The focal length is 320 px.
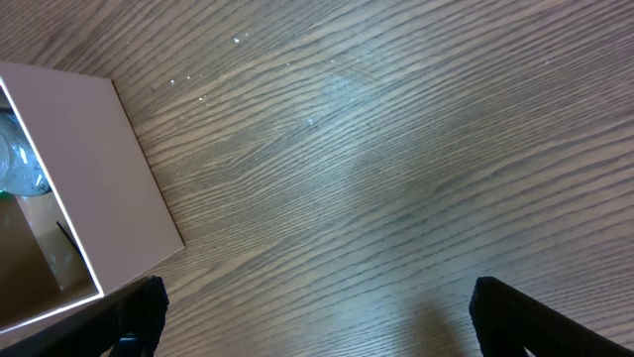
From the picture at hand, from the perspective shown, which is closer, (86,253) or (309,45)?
(86,253)

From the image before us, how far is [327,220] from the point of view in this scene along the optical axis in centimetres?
29.5

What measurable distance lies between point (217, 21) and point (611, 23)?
0.31 m

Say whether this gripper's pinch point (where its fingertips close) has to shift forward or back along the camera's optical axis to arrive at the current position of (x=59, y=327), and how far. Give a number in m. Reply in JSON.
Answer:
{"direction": "back", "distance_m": 0.031}

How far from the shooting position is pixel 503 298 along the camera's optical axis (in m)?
0.08

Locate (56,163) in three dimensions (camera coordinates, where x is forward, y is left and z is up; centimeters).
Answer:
(23.5, 19.0, 1.0)

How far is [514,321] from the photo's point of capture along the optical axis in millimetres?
74

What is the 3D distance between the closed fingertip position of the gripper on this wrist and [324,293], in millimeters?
226

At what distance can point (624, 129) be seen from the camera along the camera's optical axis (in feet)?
0.77

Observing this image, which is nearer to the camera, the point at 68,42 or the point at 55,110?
the point at 55,110

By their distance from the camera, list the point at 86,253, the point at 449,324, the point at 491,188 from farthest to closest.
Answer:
the point at 449,324 > the point at 491,188 > the point at 86,253

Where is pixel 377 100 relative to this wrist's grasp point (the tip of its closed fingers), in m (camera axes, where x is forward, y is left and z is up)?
(0.175, -0.054, 0.099)

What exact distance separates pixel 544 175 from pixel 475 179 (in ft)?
0.17

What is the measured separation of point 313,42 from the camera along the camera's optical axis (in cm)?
27.3

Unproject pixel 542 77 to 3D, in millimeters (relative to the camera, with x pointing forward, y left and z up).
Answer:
(241, -173, 75)

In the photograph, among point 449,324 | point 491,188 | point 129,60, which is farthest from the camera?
point 129,60

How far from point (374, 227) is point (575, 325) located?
224mm

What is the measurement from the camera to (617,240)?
0.25 m

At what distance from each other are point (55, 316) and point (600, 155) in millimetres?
571

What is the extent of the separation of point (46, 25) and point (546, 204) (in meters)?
0.50

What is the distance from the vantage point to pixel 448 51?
25.2cm

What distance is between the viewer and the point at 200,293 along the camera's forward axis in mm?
338

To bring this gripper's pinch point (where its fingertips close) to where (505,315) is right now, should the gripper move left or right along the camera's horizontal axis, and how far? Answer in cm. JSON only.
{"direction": "right", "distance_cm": 4.7}

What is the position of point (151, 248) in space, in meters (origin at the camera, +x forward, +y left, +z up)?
(0.288, 0.147, -0.064)

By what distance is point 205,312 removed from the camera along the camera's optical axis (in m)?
0.34

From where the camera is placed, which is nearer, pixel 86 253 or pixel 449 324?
pixel 86 253

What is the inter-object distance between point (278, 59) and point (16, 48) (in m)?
0.29
